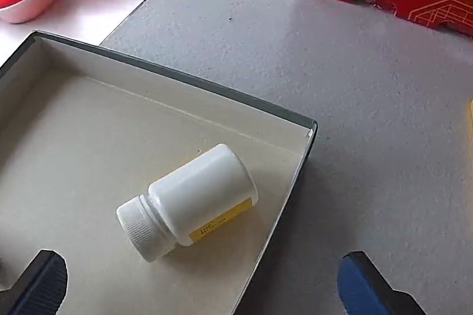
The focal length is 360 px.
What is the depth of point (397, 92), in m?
0.220
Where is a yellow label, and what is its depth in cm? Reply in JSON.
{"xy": [238, 209], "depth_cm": 16.8}
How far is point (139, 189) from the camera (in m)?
0.202
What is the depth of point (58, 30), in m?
1.102
